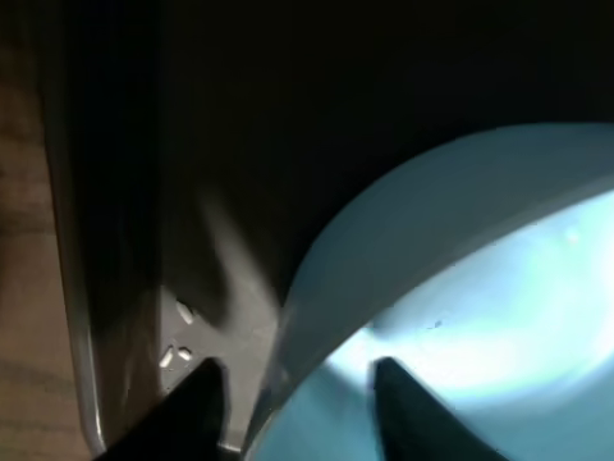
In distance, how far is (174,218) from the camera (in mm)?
87

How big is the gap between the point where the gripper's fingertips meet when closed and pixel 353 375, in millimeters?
28

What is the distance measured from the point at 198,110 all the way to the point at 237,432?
0.095 m

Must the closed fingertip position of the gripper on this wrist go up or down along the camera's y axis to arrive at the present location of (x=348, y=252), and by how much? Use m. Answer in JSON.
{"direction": "up", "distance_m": 0.029}

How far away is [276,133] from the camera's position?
0.266 feet

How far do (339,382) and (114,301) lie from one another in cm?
6.2

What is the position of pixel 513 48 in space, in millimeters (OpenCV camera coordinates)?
(39, -34, 78)

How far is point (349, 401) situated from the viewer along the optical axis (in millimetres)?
117

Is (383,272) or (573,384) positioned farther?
(573,384)

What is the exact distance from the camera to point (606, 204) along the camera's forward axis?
9.7cm

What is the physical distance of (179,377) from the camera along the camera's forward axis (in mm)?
110

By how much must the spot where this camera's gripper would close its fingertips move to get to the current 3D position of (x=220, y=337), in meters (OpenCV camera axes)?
(-0.018, -0.007, 0.010)

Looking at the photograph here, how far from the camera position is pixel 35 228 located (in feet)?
0.281

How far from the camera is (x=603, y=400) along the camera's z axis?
12.5cm

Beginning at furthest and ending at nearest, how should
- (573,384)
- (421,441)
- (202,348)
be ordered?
(573,384) → (202,348) → (421,441)

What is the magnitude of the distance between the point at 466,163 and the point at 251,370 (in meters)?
0.075

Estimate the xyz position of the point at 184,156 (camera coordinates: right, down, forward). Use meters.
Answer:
(-0.024, -0.014, 0.081)

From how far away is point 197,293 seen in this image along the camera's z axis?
0.098 metres

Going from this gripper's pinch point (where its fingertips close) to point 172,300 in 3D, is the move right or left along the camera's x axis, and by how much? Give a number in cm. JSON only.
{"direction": "left", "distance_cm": 2.8}

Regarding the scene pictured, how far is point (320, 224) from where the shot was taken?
0.302ft

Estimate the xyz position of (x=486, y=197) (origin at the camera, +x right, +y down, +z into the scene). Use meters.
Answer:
(0.029, -0.005, 0.067)

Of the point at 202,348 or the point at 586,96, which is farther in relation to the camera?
the point at 202,348

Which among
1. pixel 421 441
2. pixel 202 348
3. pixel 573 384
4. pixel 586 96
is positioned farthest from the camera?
pixel 573 384

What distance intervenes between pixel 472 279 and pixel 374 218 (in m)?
0.038

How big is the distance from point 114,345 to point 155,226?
0.034 meters

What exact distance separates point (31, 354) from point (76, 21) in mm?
82

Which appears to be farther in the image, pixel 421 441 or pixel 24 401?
pixel 24 401
